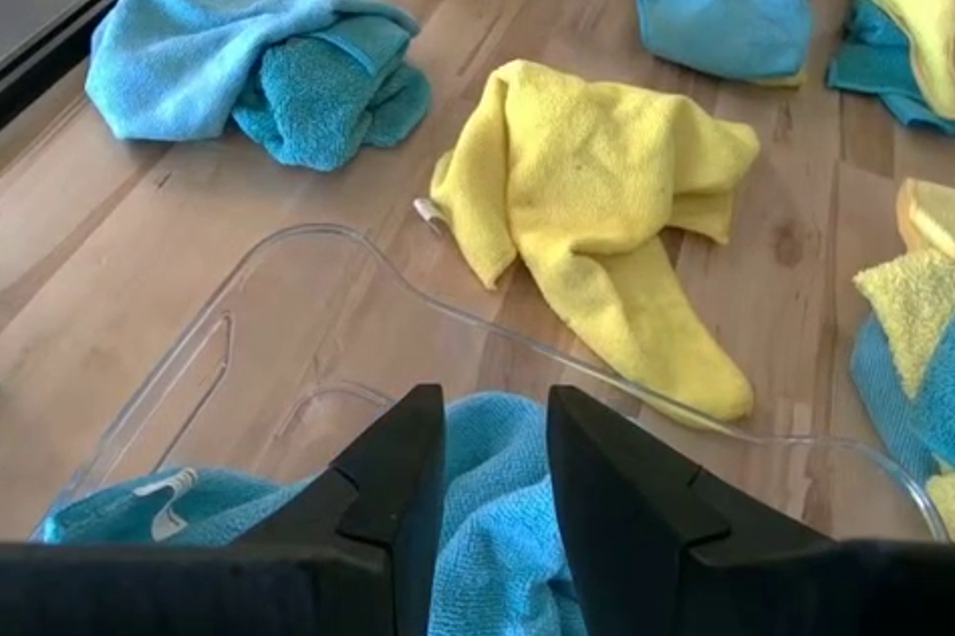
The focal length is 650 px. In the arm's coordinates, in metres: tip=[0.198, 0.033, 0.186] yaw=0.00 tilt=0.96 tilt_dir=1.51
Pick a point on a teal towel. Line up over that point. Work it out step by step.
Teal towel: at (488, 522)
Where the gripper would land: (425, 622)
Gap right in the image ≈ 0.017 m
Gap up in the image ≈ 0.022 m
Image right, in the arm's axes = (cos(yaw), sin(yaw)) = (cos(0.00), sin(0.00)) = (1.000, 0.000)
Image up, in the arm's axes = (-sin(yaw), cos(yaw)) = (0.000, 1.000)
Move = gap right × image right + gap up × image up = 0.017 × (1.000, 0.000) + 0.022 × (0.000, 1.000) = (0.017, 0.022) m
New position = tip + move = (0.198, 0.033) + (0.017, 0.022) = (0.215, 0.055) m
Length of the move = √(0.017² + 0.022²) = 0.028 m
Lined up before moving (within 0.02 m)? 0.028 ≥ 0.02, so no
